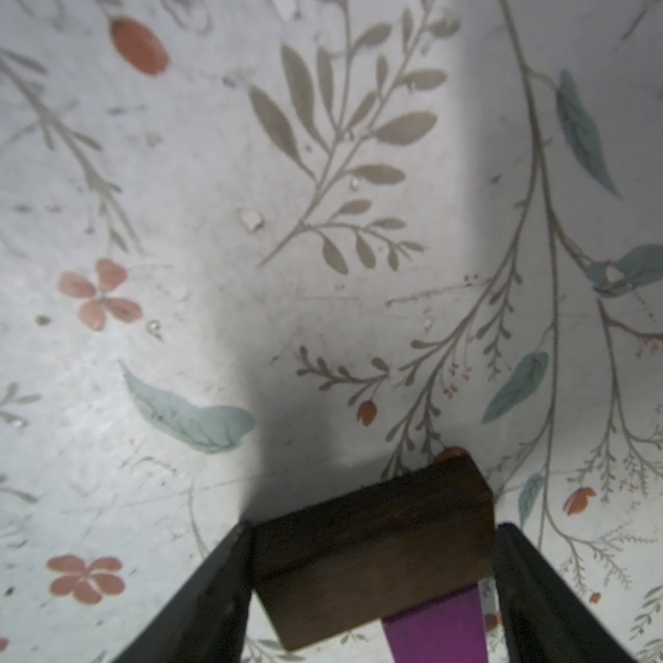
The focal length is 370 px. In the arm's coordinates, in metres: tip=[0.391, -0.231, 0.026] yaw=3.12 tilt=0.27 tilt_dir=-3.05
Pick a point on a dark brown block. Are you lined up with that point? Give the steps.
Dark brown block: pixel (367, 548)
Going straight down, the gripper lands at: (377, 542)
Offset right in the image: about -0.003 m
Offset up in the image: about 0.007 m
Image right, in the arm's axes = (cos(yaw), sin(yaw)) = (cos(3.12), sin(3.12)) = (-1.000, 0.022)
Image up, in the arm's axes = (-sin(yaw), cos(yaw)) = (-0.022, -1.000)
Move = offset right * image right + offset up * image up = -0.003 * (-1.000, 0.022) + 0.007 * (-0.022, -1.000) = (0.003, -0.007) m
Goal = tip + move = (0.391, -0.231) + (0.003, -0.007) = (0.394, -0.238) m
Length of the move = sqrt(0.003^2 + (-0.007)^2) = 0.008 m
Lined up (within 0.02 m)? 0.008 < 0.02, so yes
